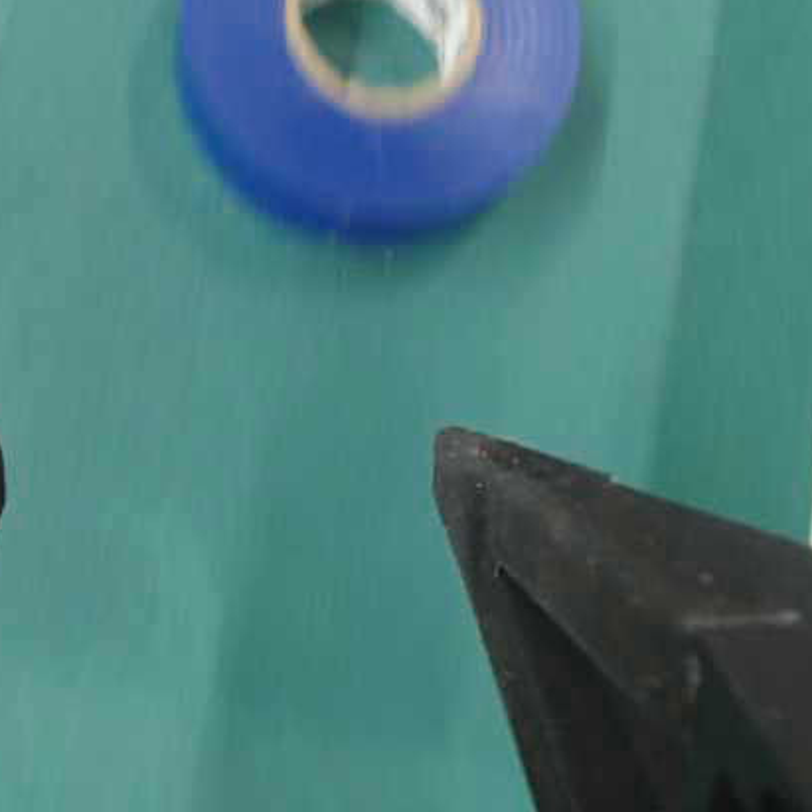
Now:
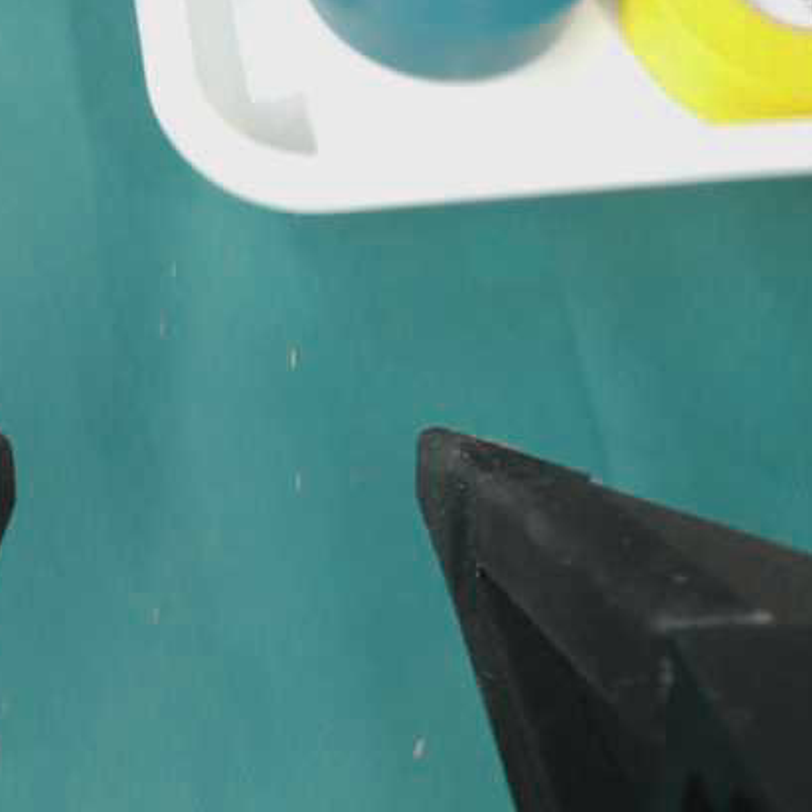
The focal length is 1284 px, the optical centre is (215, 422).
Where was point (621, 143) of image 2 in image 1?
out of view
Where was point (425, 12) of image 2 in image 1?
out of view
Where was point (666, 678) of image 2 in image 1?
on the gripper
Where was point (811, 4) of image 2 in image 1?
out of view
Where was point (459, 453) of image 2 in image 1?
on the gripper
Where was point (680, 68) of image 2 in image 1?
out of view
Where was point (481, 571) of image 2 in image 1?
on the gripper
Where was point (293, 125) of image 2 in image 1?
out of view
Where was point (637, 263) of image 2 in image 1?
out of view
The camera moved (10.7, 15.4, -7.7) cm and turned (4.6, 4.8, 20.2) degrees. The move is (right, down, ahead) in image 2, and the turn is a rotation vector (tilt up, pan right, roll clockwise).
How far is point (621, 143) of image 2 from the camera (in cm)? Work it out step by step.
Match in image 1: out of view, so can't triangulate
Depth by eye ~ 26.0 cm
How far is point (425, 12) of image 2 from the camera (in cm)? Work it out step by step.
Match in image 1: out of view, so can't triangulate
Depth by eye ~ 29.4 cm
